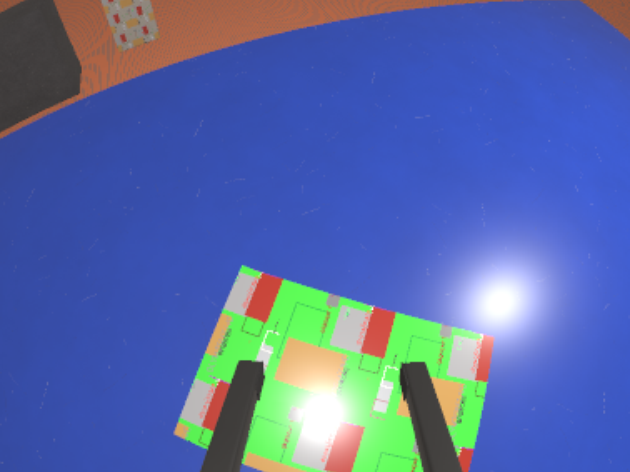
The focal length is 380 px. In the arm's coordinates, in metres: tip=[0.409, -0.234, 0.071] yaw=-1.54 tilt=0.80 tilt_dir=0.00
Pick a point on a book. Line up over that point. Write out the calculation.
Book: at (337, 389)
Going straight down, the gripper lands at: (326, 390)
Error right in the picture ≈ 0.008 m
Error up in the picture ≈ 0.001 m
Picture right, in the arm's axes = (cos(yaw), sin(yaw)) = (cos(-1.54), sin(-1.54)) = (0.031, -1.000)
Picture up, in the arm's axes = (-sin(yaw), cos(yaw)) = (1.000, 0.031)
Move = error right × picture right + error up × picture up = 0.008 × (0.031, -1.000) + 0.001 × (1.000, 0.031) = (0.001, -0.008) m
Target = tip + move = (0.409, -0.234) + (0.001, -0.008) = (0.410, -0.242) m
Distance to move = √(0.001² + (-0.008)²) = 0.008 m
Lined up to begin with (within 0.02 m)? 0.008 < 0.02, so yes
